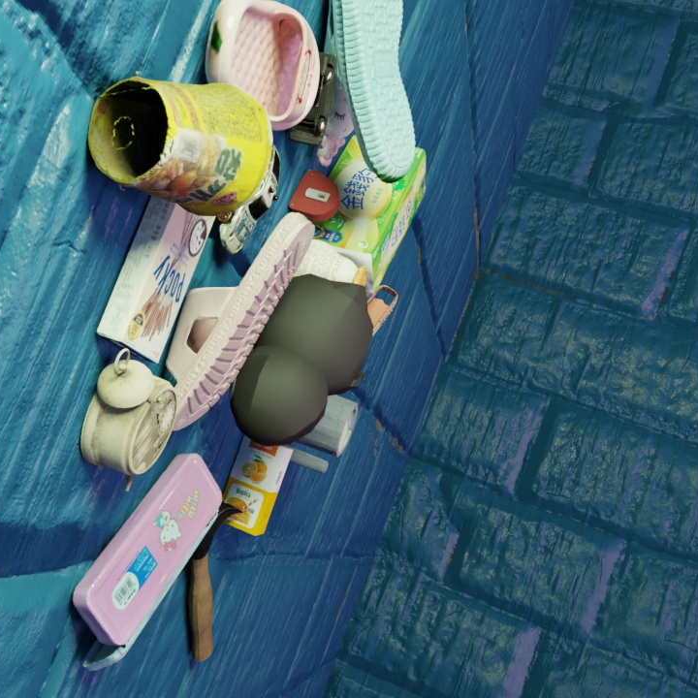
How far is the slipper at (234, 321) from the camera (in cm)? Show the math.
Edge pixels: (305, 218), (174, 431)
True size across the view ≈ 23.8 cm
Size in the image = √((305 - 174)² + (431 - 218)²) = 250 px
Focal length ≈ 890 px
Depth = focal length · true size / size in the image = 890 · 23.8 / 250 = 84.7 cm
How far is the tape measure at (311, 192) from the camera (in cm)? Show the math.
Edge pixels: (327, 177), (307, 217)
True size across the view ≈ 5.1 cm
Size in the image = √((327 - 307)² + (217 - 177)²) = 45 px
Depth = focal length · true size / size in the image = 890 · 5.1 / 45 = 100.9 cm
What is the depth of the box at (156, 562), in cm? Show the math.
Edge pixels: (211, 472), (83, 665)
True size across the view ≈ 23.4 cm
Size in the image = √((211 - 83)² + (665 - 472)²) = 232 px
Depth = focal length · true size / size in the image = 890 · 23.4 / 232 = 89.8 cm
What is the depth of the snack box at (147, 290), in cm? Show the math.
Edge pixels: (180, 207), (126, 347)
True size across the view ≈ 12.4 cm
Size in the image = √((180 - 126)² + (347 - 207)²) = 150 px
Depth = focal length · true size / size in the image = 890 · 12.4 / 150 = 73.6 cm
